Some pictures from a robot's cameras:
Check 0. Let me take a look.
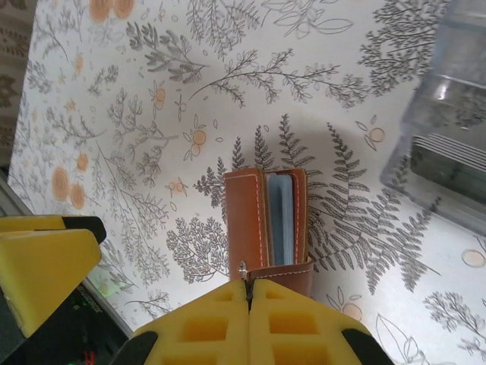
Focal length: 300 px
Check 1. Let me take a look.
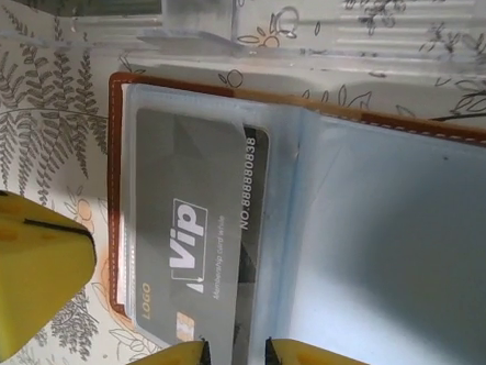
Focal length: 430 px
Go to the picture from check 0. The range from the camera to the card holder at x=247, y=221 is 0.149m.
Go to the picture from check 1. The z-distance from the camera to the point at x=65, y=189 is 0.205m.
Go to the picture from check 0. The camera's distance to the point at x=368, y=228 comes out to 0.161m.
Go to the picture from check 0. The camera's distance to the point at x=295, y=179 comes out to 0.153m.
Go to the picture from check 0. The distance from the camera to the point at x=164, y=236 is 0.249m.
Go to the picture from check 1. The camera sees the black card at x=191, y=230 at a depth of 0.143m.
